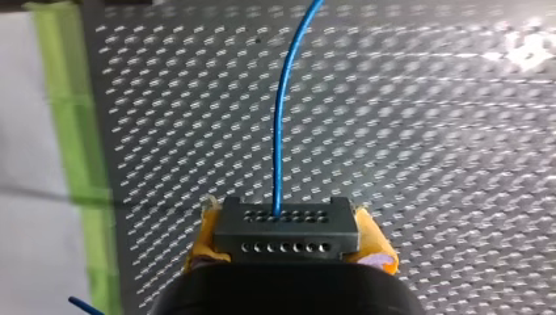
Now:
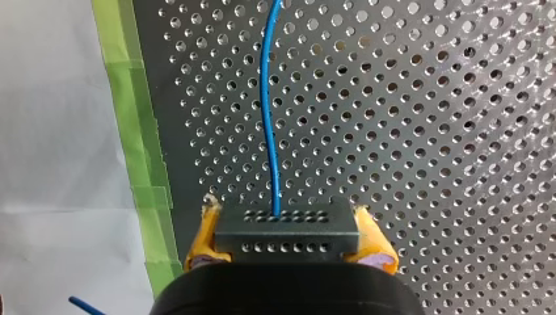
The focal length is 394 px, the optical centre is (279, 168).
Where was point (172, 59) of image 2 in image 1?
[137, 276]
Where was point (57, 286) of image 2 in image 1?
out of view
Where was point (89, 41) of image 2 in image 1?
[74, 250]
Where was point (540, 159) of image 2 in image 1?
out of view
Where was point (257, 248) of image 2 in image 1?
moved
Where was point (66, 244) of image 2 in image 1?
out of view
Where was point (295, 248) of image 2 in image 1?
moved
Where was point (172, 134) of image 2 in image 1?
out of view
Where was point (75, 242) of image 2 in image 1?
out of view
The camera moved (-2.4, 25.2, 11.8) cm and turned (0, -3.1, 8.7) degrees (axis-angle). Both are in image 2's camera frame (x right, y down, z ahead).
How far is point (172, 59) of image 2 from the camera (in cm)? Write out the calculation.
Same point in image 1: (137, 276)
Lens distortion: small
With the camera's turn undone = (137, 276) rotated by (0, 3.1, -8.7) degrees = (178, 293)
Disparity in y = 293 − 59 = 234 px
Pixels from centre = 293 − 168 = 125 px
Depth = (focal length × move down − pixels from centre × move ahead) / disparity = (394 × 25.2 − 125 × 11.8) / 234 = (9928.8 − 1475) / 234 = 8453.8 / 234 = 36.1 cm
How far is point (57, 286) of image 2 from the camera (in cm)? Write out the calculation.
Same point in image 1: out of view, so can't triangulate
Depth ≈ 49.7 cm
